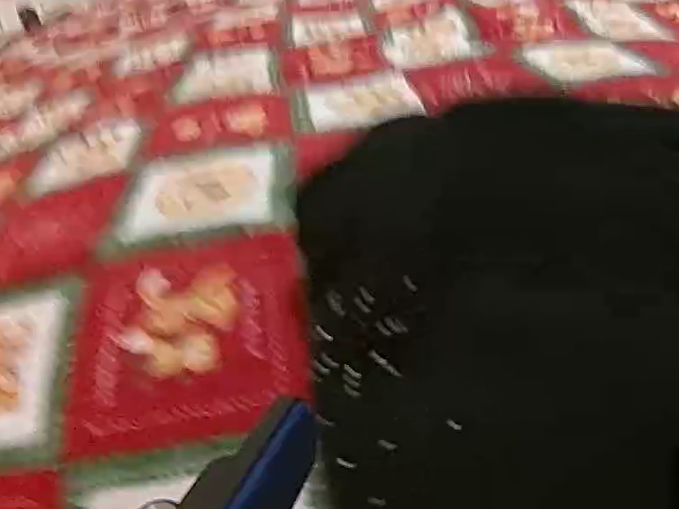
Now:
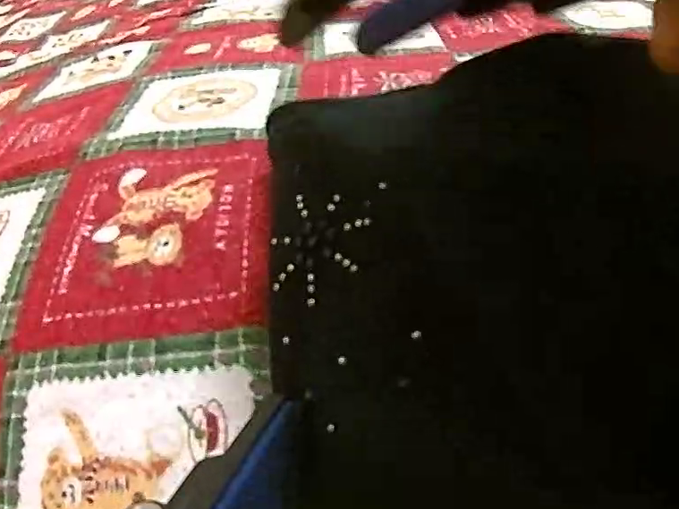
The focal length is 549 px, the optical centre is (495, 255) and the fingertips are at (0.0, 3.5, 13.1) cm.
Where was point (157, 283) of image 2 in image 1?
[201, 392]
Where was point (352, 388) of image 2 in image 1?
[394, 462]
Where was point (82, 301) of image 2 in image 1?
[130, 413]
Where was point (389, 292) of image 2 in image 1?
[425, 385]
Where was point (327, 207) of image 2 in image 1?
[356, 302]
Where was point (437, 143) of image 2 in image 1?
[450, 217]
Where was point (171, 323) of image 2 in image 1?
[222, 431]
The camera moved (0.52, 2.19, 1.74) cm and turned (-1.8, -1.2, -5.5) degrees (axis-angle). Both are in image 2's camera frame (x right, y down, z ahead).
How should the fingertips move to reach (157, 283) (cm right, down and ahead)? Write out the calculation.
In image 1: (201, 392)
Lens distortion: too large to triangulate
Estimated depth ≈ 14.3 cm
Right of the camera ≈ -10.2 cm
Down from the camera ≈ 0.8 cm
Offset = (right, down, depth) − fingertips = (-10.2, 0.8, 14.3) − (0.0, 3.5, 13.1) = (-10.2, -2.7, 1.2) cm
Would closing now pinch that exact spot? no
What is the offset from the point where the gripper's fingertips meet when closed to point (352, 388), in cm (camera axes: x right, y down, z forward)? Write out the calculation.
In image 1: (394, 462)
Lens distortion: too large to triangulate
Estimated depth ≈ 11.1 cm
Right of the camera ≈ -3.0 cm
Down from the camera ≈ 2.8 cm
Offset = (right, down, depth) − fingertips = (-3.0, 2.8, 11.1) − (0.0, 3.5, 13.1) = (-3.0, -0.7, -2.0) cm
Would closing now pinch that exact spot? maybe
